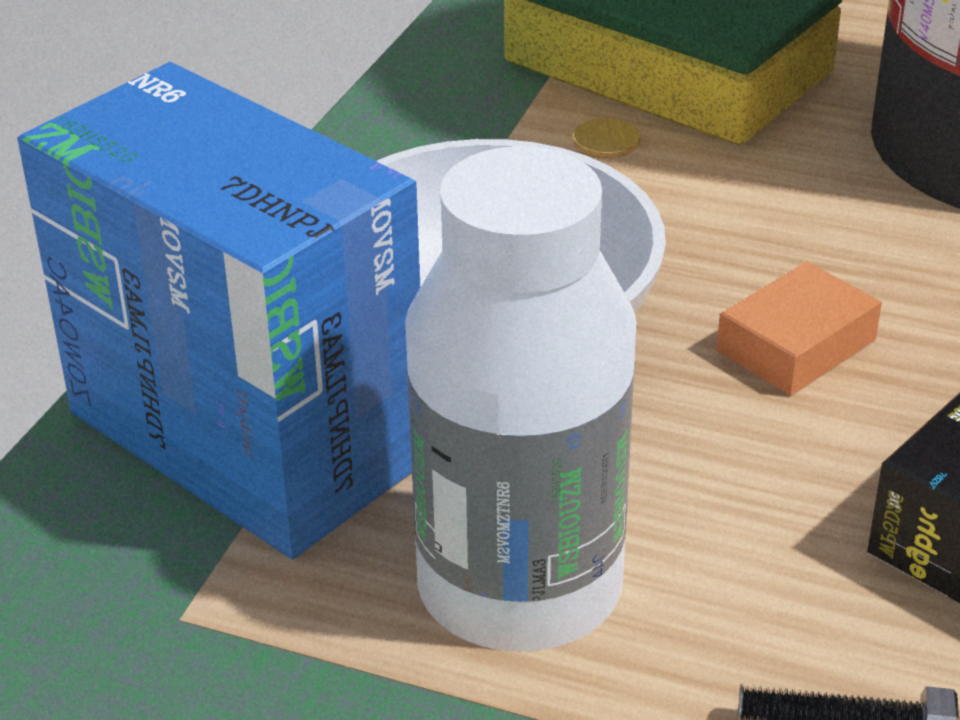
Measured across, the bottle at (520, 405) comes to 0.044m.
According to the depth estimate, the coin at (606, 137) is 0.542m from the camera.
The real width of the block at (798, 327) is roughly 0.036m.
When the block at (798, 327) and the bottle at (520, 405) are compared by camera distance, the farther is the block.
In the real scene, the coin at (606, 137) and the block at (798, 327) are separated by 0.116m, point to point.
